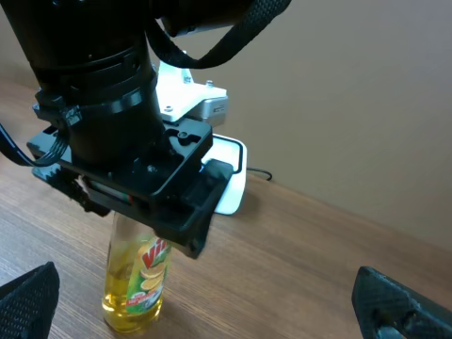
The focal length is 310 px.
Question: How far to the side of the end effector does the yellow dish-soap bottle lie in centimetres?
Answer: left 5.2 cm

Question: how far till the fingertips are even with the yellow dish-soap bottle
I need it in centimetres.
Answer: about 11.3 cm

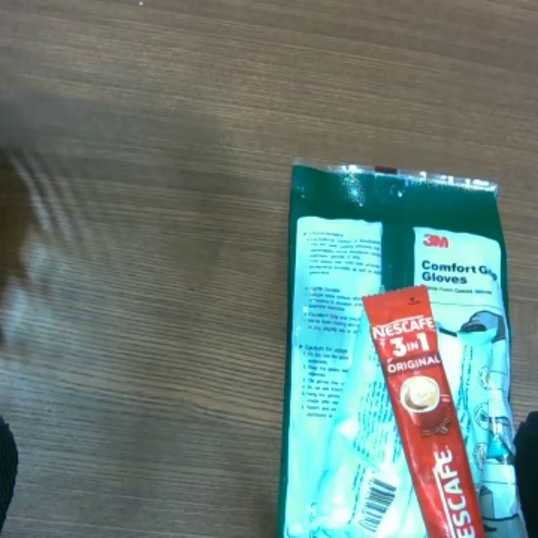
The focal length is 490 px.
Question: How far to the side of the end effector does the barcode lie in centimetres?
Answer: right 5.2 cm

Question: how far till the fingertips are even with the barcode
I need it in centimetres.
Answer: about 8.3 cm

